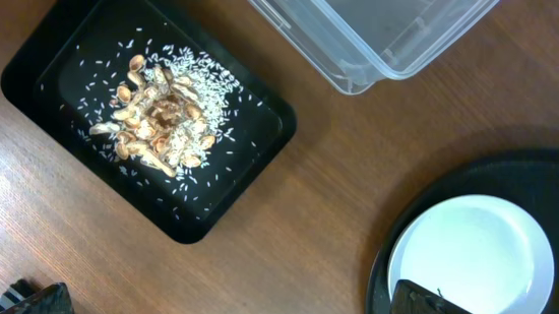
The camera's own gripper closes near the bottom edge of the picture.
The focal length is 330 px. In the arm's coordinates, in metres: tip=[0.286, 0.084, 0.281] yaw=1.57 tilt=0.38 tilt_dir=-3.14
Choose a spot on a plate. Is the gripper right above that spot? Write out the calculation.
Plate: pixel (472, 252)
Going straight down, the gripper lands at: (234, 194)
Offset right in the picture ~ 0.278 m
Offset up in the picture ~ -0.066 m
Picture right, in the arm's axes = (cos(yaw), sin(yaw)) = (cos(1.57), sin(1.57)) = (0.001, 1.000)
Picture up, in the arm's axes = (-sin(yaw), cos(yaw)) = (-1.000, 0.001)
Move = offset right * picture right + offset up * picture up = 0.278 * (0.001, 1.000) + (-0.066) * (-1.000, 0.001) = (0.066, 0.278) m
Target = tip + move = (0.286, 0.084) + (0.066, 0.278) = (0.352, 0.362) m
Distance to move = sqrt(0.066**2 + 0.278**2) = 0.286 m
Lined up (within 0.02 m)? 0.286 >= 0.02, so no
